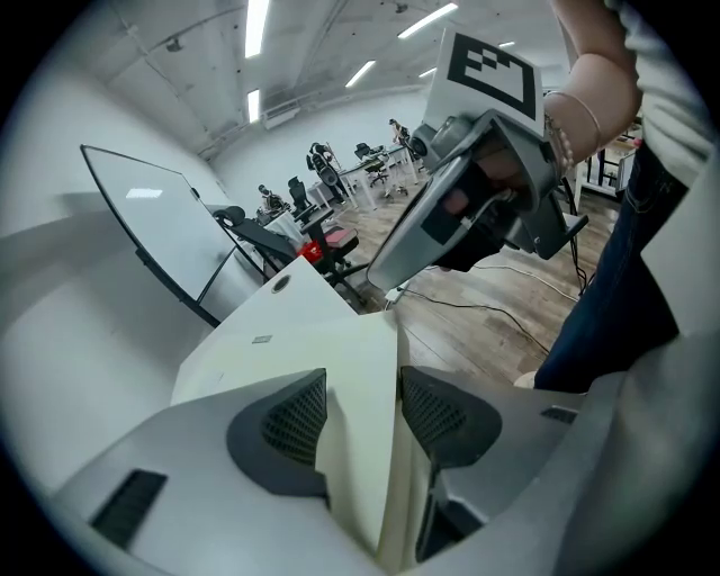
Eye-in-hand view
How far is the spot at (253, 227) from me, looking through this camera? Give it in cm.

about 105.4 cm

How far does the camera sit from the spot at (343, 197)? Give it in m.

about 3.958 m

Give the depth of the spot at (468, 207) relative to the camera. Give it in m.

about 0.085 m

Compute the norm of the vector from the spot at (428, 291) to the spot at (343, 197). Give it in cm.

about 371.5 cm

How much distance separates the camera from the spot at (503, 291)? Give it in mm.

about 892 mm

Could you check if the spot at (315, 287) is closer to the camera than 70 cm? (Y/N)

Y

